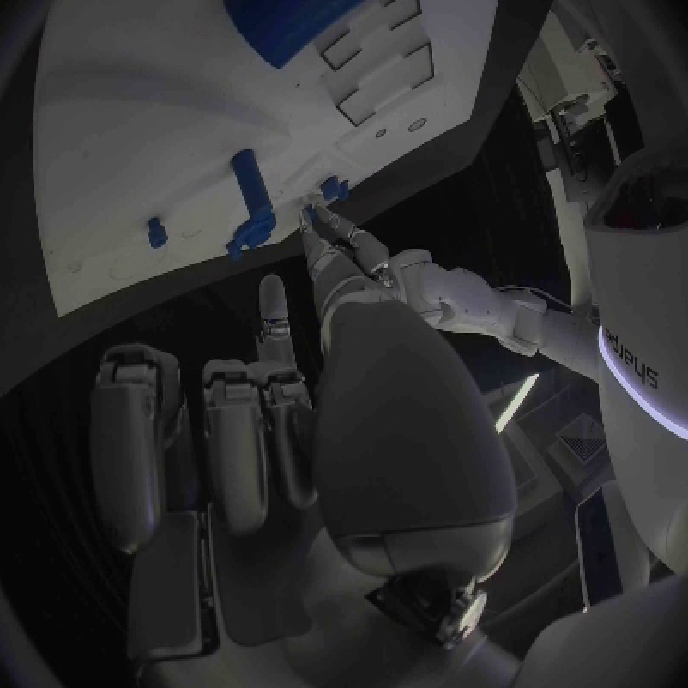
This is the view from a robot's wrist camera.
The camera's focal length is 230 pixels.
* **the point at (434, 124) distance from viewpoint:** 226 millimetres
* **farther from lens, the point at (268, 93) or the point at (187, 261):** the point at (187, 261)
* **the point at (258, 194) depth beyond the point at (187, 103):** 60 millimetres
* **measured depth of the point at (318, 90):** 116 millimetres
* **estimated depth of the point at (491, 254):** 1225 millimetres
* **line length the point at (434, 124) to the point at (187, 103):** 278 millimetres
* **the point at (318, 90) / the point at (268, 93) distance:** 36 millimetres
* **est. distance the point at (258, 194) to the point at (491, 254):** 1507 millimetres
